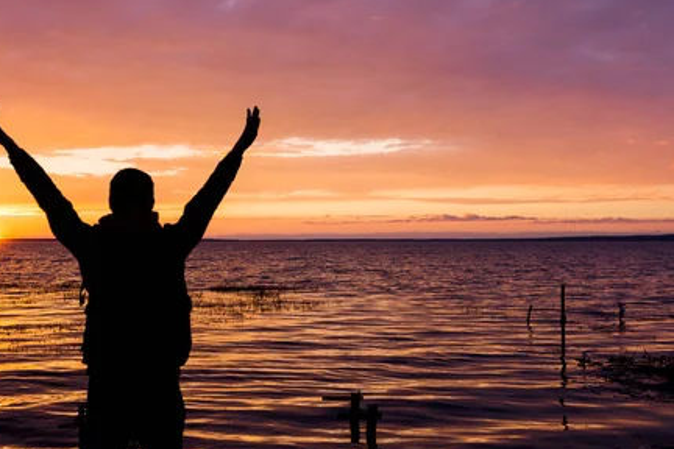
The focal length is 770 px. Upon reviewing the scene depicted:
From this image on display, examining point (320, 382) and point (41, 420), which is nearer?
point (41, 420)

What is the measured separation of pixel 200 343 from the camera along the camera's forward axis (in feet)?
121

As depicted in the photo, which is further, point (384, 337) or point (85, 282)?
point (384, 337)

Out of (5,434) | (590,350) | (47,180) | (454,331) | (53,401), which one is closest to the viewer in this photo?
(47,180)

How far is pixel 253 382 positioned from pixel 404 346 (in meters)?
11.5

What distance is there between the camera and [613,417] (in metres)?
20.8

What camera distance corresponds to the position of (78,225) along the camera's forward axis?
552cm

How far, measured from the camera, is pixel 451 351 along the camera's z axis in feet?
113

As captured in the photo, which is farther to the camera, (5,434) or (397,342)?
(397,342)

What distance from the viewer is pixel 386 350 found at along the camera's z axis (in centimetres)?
3495

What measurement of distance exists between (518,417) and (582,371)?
29.6 feet

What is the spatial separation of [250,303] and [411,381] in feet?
116

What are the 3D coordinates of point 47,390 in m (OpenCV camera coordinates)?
(-9.45, 5.43, 25.04)

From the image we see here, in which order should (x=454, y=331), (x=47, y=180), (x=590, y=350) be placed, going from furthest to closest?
(x=454, y=331)
(x=590, y=350)
(x=47, y=180)

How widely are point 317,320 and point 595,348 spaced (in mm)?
18177

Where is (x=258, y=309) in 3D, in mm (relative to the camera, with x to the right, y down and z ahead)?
(-5697, 6169, 55406)

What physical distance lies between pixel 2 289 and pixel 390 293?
127 feet

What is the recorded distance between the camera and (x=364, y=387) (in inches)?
1012

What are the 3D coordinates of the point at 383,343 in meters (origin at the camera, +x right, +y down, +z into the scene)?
(2.24, 5.82, 37.17)

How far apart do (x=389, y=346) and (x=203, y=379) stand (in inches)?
457

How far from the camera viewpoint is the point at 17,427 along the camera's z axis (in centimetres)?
1959

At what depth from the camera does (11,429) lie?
63.8ft

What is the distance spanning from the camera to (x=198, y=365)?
3020cm
